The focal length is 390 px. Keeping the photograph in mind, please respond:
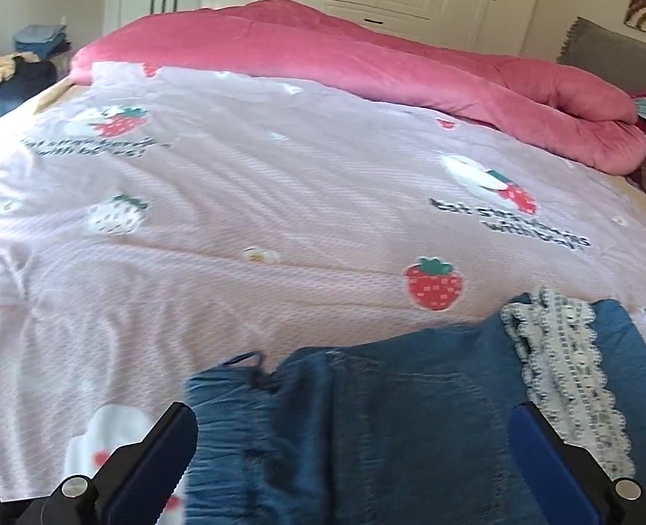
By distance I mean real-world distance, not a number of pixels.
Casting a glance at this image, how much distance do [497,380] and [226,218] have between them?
0.264 metres

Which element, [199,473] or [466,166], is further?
[466,166]

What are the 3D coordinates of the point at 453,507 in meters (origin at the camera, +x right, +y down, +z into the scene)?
(0.063, 0.120, 0.154)

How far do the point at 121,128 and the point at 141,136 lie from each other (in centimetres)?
5.8

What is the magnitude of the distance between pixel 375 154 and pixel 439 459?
0.418 meters

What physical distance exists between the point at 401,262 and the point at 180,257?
19.0 cm

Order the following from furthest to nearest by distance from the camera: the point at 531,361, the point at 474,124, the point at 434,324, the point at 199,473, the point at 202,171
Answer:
the point at 474,124
the point at 202,171
the point at 434,324
the point at 531,361
the point at 199,473

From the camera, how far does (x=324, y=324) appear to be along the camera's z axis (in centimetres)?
26.8

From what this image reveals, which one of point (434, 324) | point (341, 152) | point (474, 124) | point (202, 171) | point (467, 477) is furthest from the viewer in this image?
point (474, 124)

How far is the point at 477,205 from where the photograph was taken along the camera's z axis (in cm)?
45.2

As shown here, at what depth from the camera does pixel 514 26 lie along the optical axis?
7.548ft

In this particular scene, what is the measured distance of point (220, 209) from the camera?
1.164ft

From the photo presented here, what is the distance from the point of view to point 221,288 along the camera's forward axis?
0.278m

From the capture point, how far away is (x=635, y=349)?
0.256 m

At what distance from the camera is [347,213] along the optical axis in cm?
38.5

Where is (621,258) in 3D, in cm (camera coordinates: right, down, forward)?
(42.7, -1.8, 43.2)

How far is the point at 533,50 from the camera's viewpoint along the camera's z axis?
2354 mm

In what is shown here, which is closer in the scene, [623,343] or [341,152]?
[623,343]

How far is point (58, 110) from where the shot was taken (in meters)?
0.542

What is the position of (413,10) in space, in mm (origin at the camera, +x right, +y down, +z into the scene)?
(601, -1832, 2279)

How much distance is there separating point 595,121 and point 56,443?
140.7 centimetres

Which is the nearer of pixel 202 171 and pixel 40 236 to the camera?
pixel 40 236

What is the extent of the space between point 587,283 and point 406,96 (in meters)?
0.524
